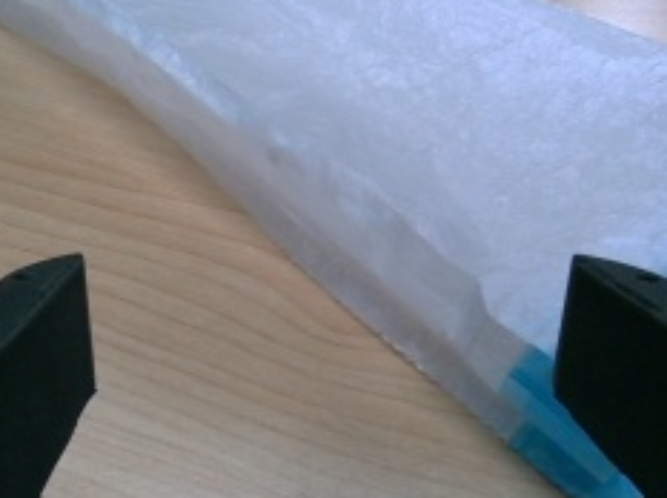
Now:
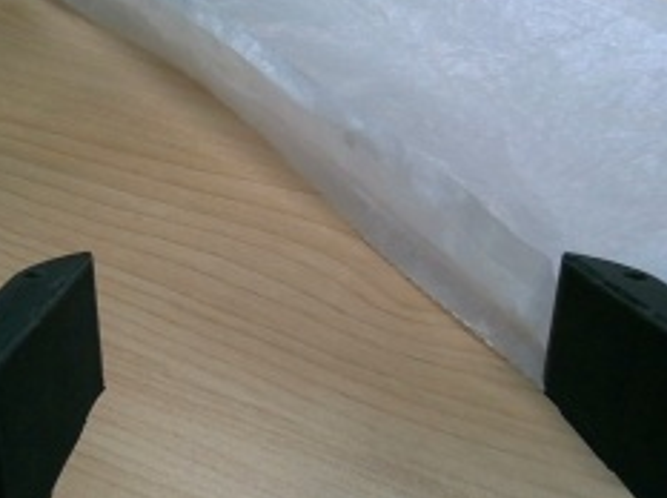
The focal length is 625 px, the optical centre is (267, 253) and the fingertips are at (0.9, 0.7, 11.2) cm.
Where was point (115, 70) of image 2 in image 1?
[30, 80]
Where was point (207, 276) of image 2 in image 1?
[127, 303]
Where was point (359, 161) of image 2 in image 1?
[285, 179]
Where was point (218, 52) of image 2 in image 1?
[138, 63]
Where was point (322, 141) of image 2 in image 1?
[246, 158]
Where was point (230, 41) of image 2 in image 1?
[149, 51]
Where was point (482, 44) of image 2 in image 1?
[407, 54]
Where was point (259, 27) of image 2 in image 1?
[179, 36]
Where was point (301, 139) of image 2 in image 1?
[225, 155]
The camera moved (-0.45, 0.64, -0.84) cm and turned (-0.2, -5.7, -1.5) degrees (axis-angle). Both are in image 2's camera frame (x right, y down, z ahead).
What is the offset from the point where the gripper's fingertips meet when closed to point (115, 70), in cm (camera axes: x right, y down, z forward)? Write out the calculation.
Match in image 1: (30, 80)
Lens distortion: small, but the shift is too small to rely on once the turn is undone
Estimated depth: about 30.7 cm
Right of the camera = (x - centre x) * depth / focal length = (115 - 267) * 30.7 / 625 = -7.5 cm
Down from the camera = (y - centre y) * depth / focal length = (70 - 253) * 30.7 / 625 = -9.0 cm
From the fingertips = (right, down, depth) - fingertips = (-7.5, -9.0, 30.7) - (0.9, 0.7, 11.2) = (-8.4, -9.7, 19.5) cm
Between the fingers? no
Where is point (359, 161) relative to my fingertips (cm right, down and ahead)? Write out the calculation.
Match in image 1: (285, 179)
Lens distortion: small
With the camera's turn undone = (285, 179) rotated by (0.2, 5.7, 1.5) degrees = (350, 178)
Disparity in y = 178 - 161 = 17 px
Pixels from centre = 178 - 253 = -75 px
Depth = (focal length * move down - pixels from centre * move ahead) / disparity = (625 * 0.64 - (-75) * (-0.84)) / 17 = (400 - 63) / 17 = 337 / 17 = 19.8 cm
Right of the camera = (x - centre x) * depth / focal length = (359 - 267) * 19.8 / 625 = 2.9 cm
Down from the camera = (y - centre y) * depth / focal length = (161 - 253) * 19.8 / 625 = -2.9 cm
From the fingertips = (right, down, depth) - fingertips = (2.9, -2.9, 19.8) - (0.9, 0.7, 11.2) = (2.0, -3.6, 8.6) cm
Between the fingers? no
